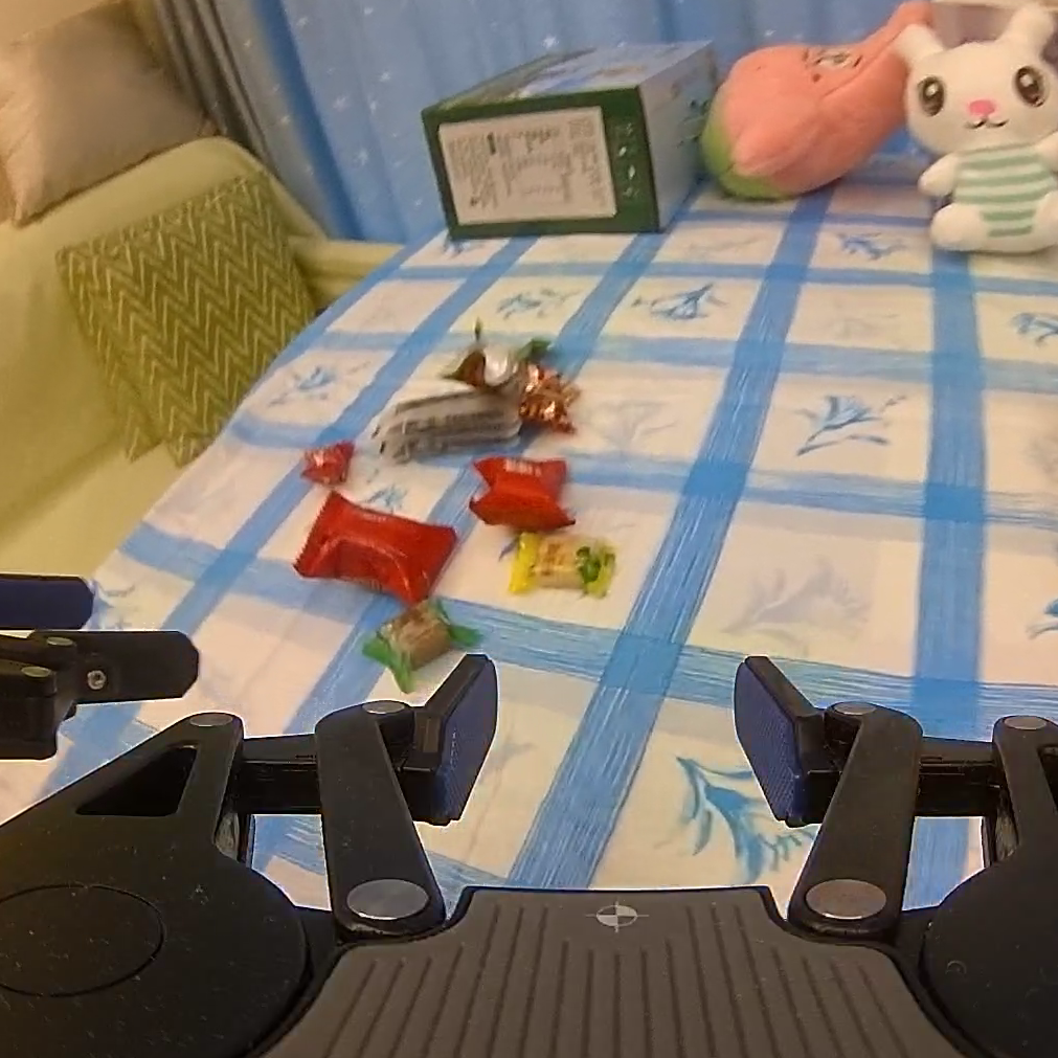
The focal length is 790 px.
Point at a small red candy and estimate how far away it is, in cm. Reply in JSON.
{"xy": [394, 554], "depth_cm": 33.7}
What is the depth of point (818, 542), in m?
0.334
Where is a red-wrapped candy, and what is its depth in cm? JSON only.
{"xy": [323, 464], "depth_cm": 41.5}
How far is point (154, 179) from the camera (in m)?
1.138
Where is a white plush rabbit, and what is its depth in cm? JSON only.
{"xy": [986, 105], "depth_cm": 44.8}
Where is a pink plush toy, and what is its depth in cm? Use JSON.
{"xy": [794, 118], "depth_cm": 56.3}
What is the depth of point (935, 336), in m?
0.435
